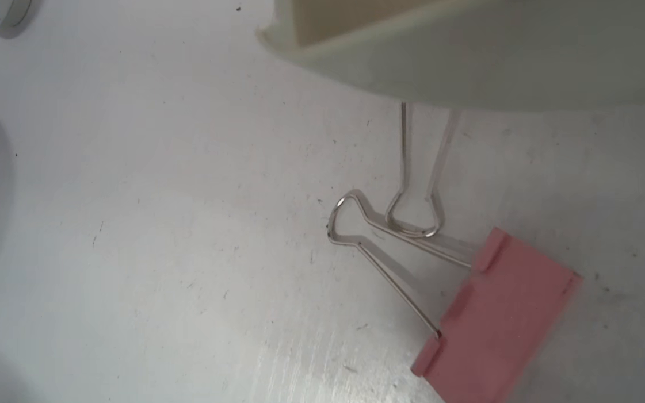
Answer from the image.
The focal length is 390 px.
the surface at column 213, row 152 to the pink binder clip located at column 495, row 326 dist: 13.0 centimetres
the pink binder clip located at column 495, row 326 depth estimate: 11.7 centimetres
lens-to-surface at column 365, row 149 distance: 14.8 centimetres
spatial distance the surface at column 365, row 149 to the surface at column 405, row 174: 1.7 centimetres
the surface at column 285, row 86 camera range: 16.4 centimetres
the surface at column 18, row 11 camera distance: 25.1 centimetres
